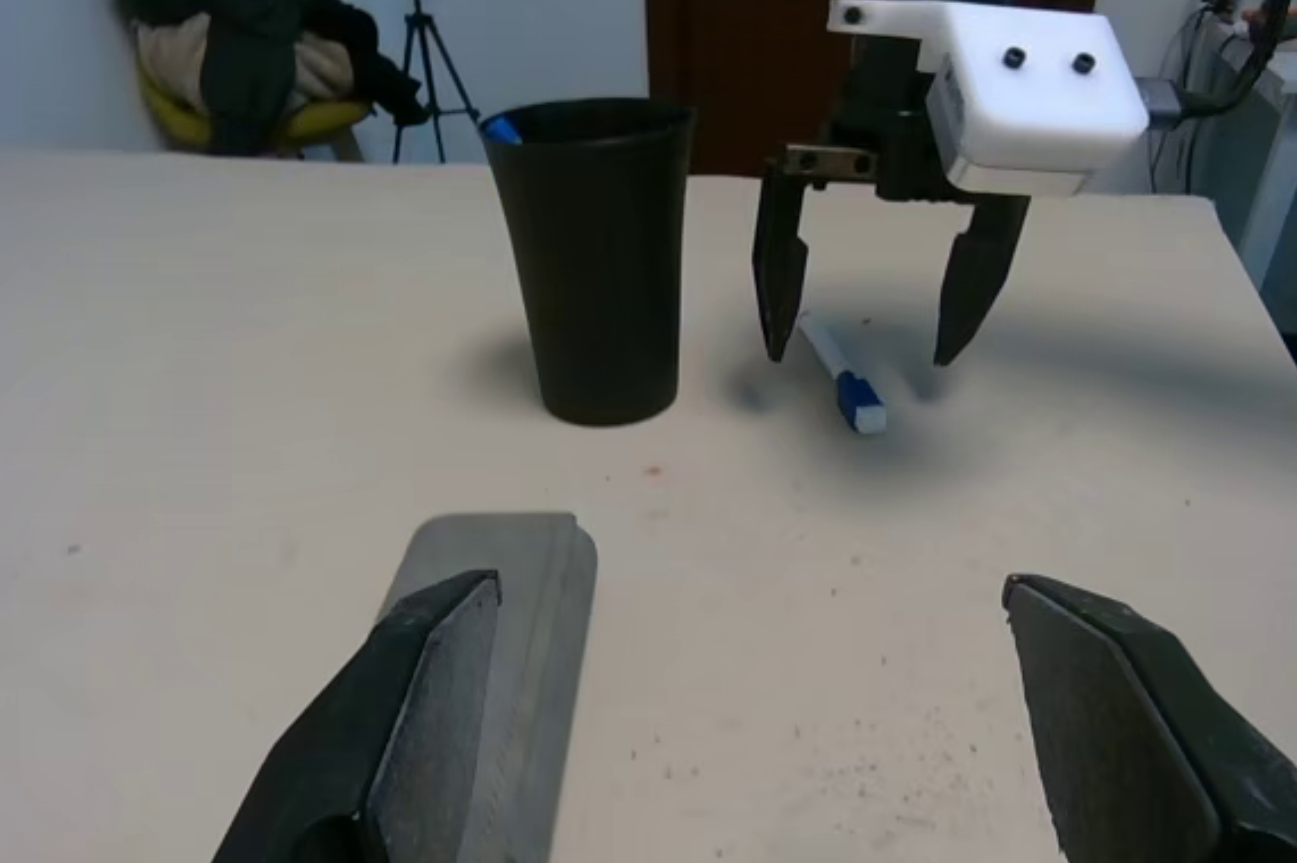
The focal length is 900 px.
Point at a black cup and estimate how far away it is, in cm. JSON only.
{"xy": [589, 176], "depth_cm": 30.2}
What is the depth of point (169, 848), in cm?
21.2
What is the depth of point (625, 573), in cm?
29.0
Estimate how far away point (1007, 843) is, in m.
0.201
